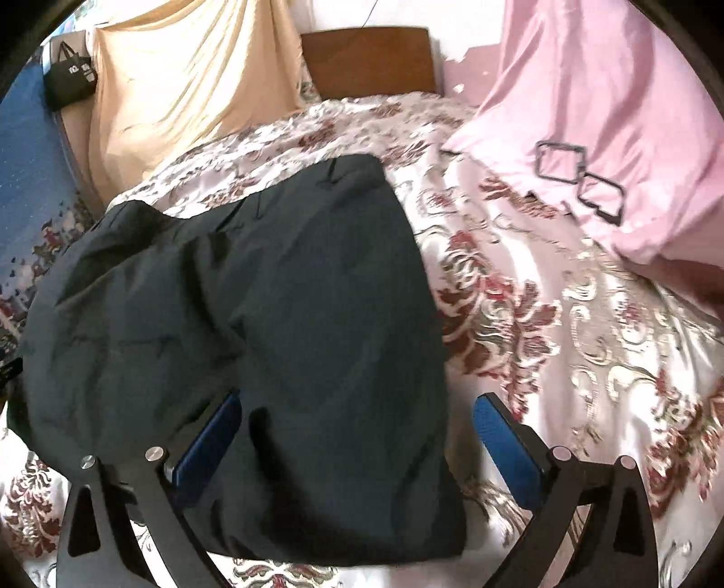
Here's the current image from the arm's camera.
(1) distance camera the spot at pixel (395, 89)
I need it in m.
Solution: 1.152 m.
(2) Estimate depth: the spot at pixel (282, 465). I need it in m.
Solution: 0.097 m.
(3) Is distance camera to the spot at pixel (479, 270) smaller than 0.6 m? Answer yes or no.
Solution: Yes.
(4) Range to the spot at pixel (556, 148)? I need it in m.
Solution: 0.374 m.
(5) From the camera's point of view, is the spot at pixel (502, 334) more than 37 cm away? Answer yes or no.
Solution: No.
